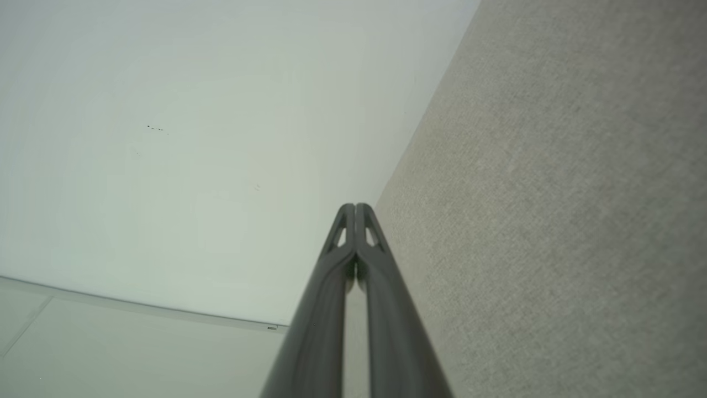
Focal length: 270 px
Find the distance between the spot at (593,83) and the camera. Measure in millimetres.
Maybe 150 millimetres.
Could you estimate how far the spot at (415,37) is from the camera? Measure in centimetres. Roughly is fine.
I'd estimate 52 centimetres.
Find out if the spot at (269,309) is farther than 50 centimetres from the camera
yes
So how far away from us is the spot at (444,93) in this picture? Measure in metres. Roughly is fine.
About 0.33 metres.
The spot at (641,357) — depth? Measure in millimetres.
Approximately 104 millimetres.
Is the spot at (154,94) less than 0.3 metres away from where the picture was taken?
no
